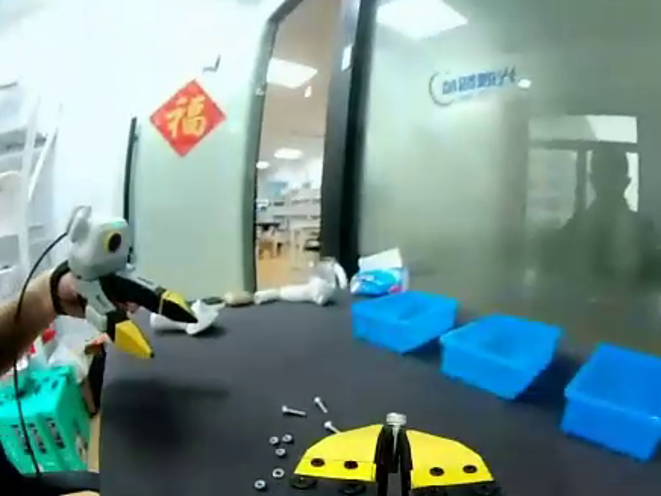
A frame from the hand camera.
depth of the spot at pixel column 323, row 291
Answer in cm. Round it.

71 centimeters.

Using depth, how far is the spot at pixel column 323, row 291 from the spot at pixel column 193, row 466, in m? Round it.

0.51 meters.

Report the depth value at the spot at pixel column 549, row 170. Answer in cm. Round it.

49 centimeters.

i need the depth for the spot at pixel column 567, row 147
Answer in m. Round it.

0.45 meters.

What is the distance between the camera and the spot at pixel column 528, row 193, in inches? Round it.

21 inches.

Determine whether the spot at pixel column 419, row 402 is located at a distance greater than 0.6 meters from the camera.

Nope.

